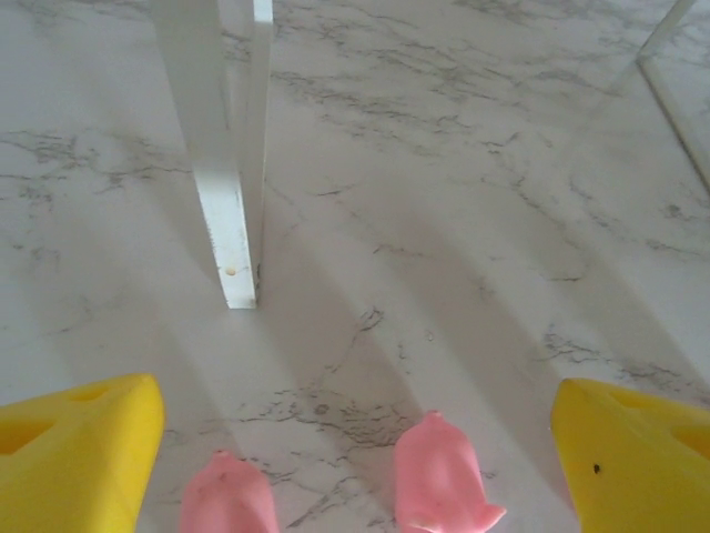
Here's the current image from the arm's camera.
<question>From the camera's view, which side of the translucent pink rounded toy at [227, 499] faces away from the pink pig at [439, 483], right or left, so a sideways reach there won't hit the pink pig at [439, 483]?</question>
<answer>Left.</answer>
<question>Which way should the wrist shift in the image, right or left, to go from hovering above the translucent pink rounded toy at [227, 499] to hovering above the pink pig at [439, 483]?</question>
<answer>Right.</answer>
